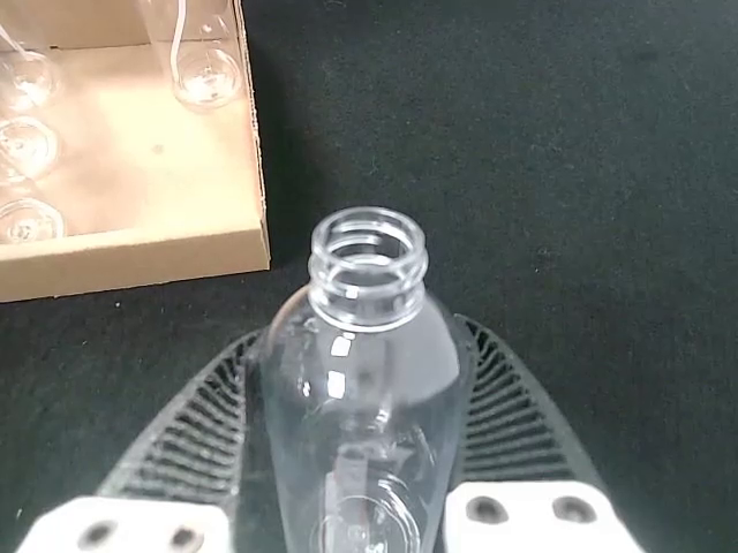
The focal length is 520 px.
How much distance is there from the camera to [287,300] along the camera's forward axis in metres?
0.249

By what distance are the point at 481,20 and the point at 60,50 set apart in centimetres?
24.6

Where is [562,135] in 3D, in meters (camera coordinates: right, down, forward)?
(0.112, -0.076, 0.295)

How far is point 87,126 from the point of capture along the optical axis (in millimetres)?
280

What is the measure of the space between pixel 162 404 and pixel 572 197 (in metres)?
0.229

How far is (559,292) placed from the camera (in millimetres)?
261

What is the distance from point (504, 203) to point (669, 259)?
0.088 meters

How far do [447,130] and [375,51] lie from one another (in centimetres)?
6.8

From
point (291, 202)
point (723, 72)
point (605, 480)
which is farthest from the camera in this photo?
point (723, 72)

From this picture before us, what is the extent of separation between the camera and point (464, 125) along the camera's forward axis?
0.967 feet

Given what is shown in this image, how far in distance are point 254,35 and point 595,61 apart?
204 millimetres

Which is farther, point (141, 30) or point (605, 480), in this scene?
point (141, 30)

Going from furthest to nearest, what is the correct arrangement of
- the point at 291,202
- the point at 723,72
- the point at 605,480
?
the point at 723,72, the point at 291,202, the point at 605,480

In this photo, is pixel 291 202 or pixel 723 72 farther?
pixel 723 72

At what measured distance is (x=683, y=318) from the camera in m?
0.259

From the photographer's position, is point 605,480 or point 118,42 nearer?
point 605,480

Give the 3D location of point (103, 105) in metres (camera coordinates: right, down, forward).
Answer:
(-0.140, -0.089, 0.285)

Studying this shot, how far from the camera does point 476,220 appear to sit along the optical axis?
274 mm

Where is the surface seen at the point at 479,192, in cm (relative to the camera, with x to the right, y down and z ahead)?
(6.2, -4.1, 27.9)

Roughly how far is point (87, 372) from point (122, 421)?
0.092ft

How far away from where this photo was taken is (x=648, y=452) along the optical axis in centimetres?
23.6

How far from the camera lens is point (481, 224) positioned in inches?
10.75

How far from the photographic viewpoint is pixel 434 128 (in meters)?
0.293
